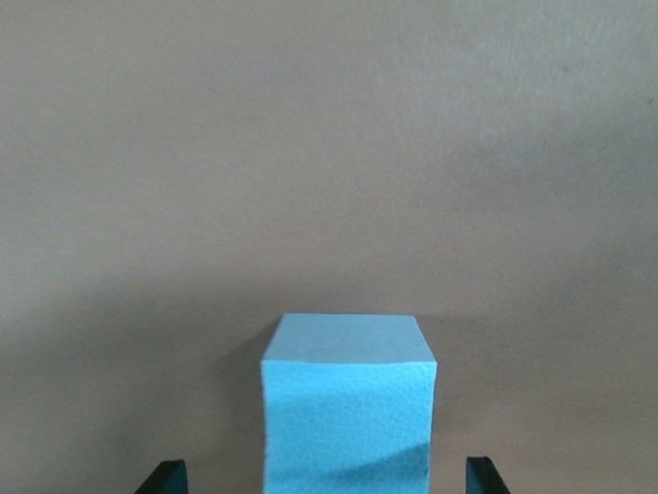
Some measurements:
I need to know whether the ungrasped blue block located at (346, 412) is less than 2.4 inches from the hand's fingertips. yes
